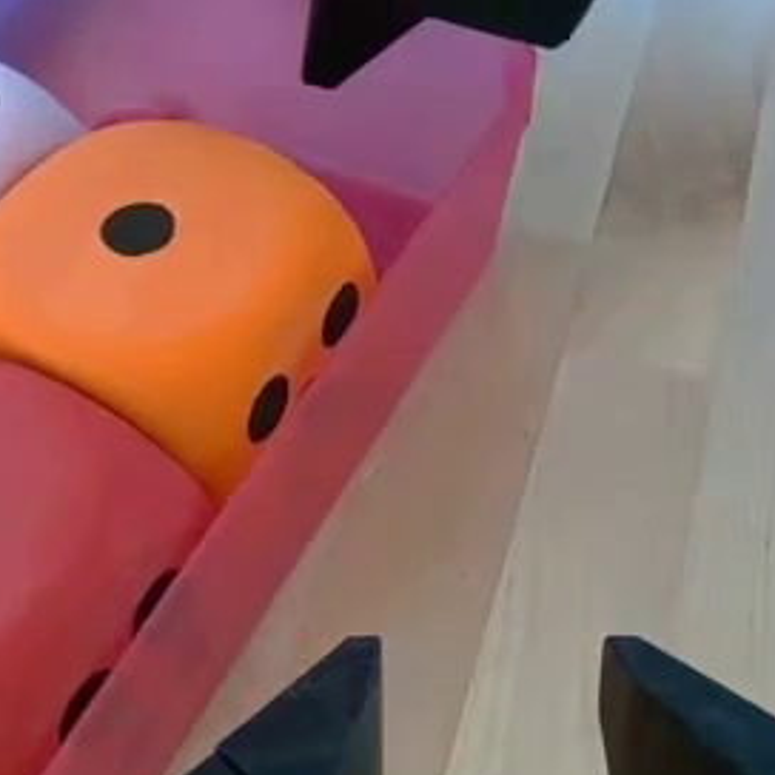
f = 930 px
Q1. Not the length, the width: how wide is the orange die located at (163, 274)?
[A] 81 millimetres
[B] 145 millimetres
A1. A

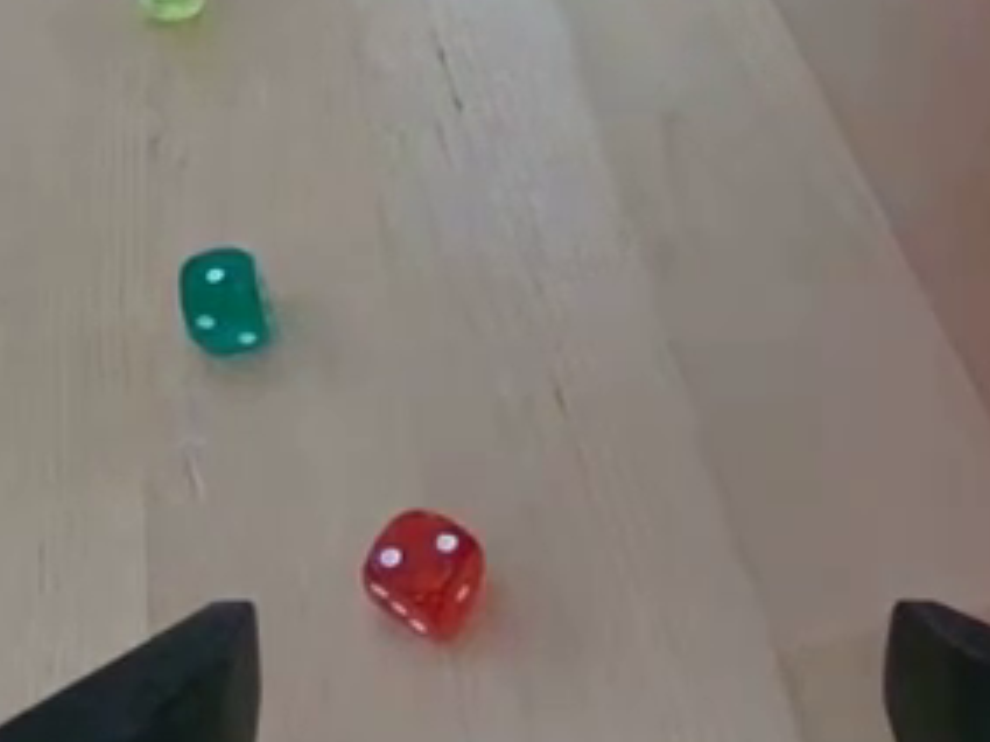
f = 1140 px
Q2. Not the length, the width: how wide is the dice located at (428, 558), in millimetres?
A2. 17 millimetres

